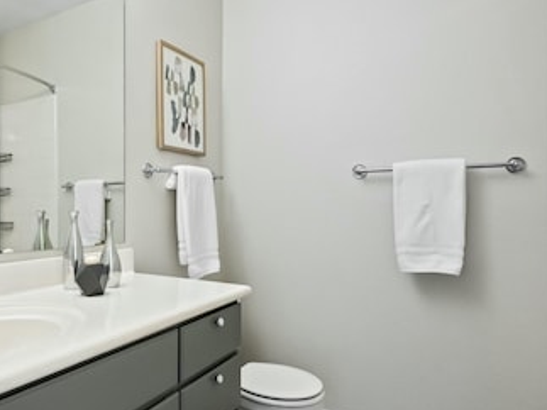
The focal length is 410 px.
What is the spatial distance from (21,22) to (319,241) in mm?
1551

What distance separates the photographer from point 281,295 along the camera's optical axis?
7.00 ft

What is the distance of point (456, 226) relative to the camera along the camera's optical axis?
1.83m

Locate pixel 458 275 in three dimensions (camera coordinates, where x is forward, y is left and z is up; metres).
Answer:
(1.88, -0.70, -0.29)

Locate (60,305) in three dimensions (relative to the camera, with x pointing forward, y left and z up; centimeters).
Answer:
(98, 57, -27)

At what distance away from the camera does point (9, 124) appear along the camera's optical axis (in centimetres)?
109

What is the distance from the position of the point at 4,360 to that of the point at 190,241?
1180 millimetres

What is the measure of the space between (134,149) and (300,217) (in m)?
0.90

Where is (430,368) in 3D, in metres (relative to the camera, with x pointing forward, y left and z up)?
(1.93, -0.62, -0.69)

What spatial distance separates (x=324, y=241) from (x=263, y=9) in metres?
1.24

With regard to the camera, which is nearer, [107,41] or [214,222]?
[107,41]

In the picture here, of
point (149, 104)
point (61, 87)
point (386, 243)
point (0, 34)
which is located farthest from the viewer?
point (386, 243)

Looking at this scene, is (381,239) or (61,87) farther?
(381,239)

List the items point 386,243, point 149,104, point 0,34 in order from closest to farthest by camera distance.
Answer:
point 0,34, point 149,104, point 386,243

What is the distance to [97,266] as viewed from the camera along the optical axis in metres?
1.14

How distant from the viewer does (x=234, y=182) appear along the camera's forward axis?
88.2 inches

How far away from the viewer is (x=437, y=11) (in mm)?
1941

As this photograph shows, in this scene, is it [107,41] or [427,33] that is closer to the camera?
[107,41]

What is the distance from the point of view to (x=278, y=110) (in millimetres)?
2156

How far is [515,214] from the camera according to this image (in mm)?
1843

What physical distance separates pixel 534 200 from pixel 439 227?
1.07 feet

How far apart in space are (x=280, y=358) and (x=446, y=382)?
704 mm

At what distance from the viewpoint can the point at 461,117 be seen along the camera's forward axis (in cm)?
190
